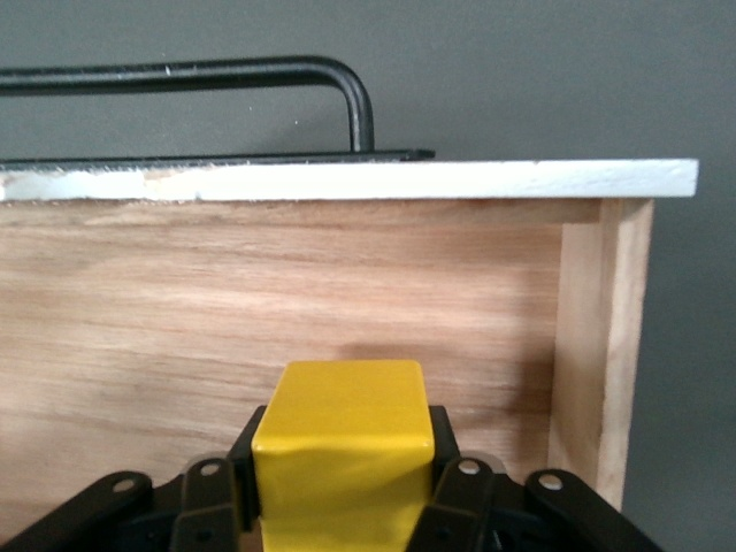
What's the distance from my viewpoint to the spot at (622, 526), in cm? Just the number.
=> 9.1
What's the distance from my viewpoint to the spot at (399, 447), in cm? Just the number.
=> 11.6
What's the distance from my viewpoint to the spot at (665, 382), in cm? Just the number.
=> 30.4
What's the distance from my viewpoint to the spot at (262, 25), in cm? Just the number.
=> 27.3
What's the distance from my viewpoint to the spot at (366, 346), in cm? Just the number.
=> 19.9
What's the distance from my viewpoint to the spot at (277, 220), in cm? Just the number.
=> 17.9
